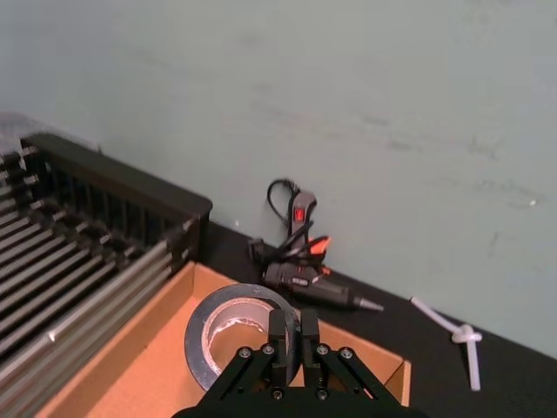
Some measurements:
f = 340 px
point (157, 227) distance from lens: 12.7 in
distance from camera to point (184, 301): 12.3 in
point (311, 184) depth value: 14.0 in
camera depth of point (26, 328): 10.1 in
